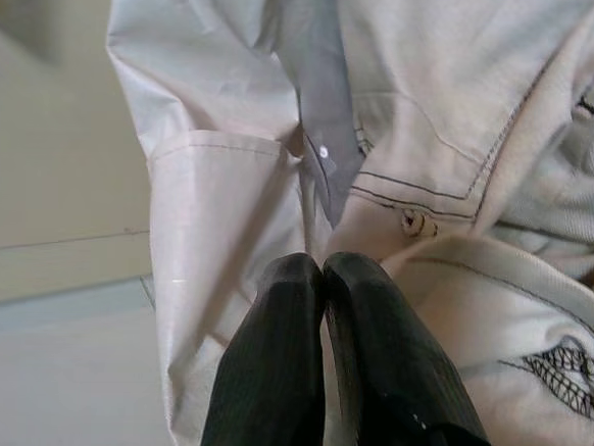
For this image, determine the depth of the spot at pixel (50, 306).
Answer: 0.339m
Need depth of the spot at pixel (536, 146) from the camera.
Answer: 0.123m
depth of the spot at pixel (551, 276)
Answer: 0.124m
